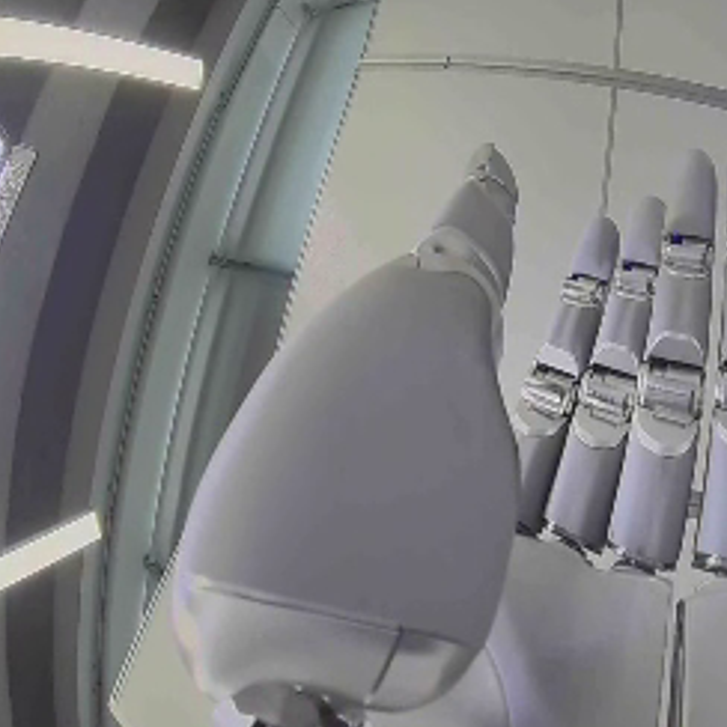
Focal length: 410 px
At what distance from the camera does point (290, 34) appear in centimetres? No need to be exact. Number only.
178
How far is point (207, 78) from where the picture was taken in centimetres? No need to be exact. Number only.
153
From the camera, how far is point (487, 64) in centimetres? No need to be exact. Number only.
95
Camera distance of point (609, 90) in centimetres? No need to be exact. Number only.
78
